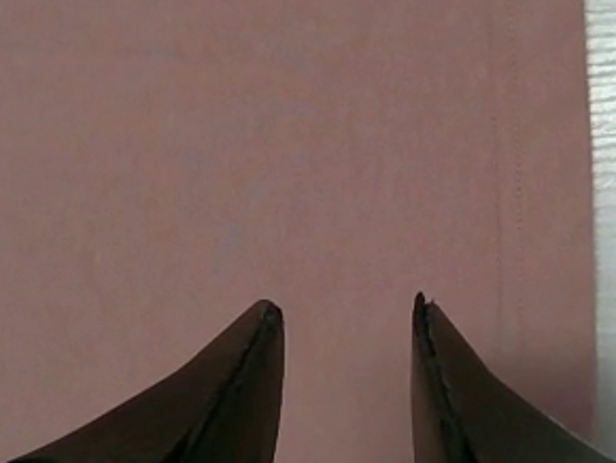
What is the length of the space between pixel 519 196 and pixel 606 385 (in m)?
0.054

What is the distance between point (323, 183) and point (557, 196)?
6.5 centimetres

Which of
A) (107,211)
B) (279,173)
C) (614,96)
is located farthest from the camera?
(107,211)

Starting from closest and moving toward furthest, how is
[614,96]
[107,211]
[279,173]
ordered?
[614,96] → [279,173] → [107,211]

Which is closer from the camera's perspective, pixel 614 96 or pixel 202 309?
pixel 614 96

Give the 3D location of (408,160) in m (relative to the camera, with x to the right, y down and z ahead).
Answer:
(0.028, -0.020, 0.229)

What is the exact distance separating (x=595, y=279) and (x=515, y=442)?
13.9cm

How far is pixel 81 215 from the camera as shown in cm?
26.7

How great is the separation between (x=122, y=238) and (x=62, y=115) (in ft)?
0.146

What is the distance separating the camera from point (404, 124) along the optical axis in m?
0.230

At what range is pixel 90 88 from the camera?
266mm

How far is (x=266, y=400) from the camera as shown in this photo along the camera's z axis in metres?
0.134

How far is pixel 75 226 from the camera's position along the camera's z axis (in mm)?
268

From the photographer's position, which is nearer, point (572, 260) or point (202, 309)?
point (572, 260)

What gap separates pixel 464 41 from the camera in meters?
0.224

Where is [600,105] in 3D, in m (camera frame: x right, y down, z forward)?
(0.076, -0.033, 0.211)

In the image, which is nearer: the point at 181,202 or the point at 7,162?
the point at 181,202

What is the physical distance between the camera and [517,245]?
218 millimetres

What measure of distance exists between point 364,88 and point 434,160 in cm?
2.9

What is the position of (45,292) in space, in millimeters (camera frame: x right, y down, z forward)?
(-83, 19, 271)

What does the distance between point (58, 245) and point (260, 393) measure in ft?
0.532

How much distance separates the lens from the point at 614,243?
0.210 meters

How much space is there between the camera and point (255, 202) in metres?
0.246
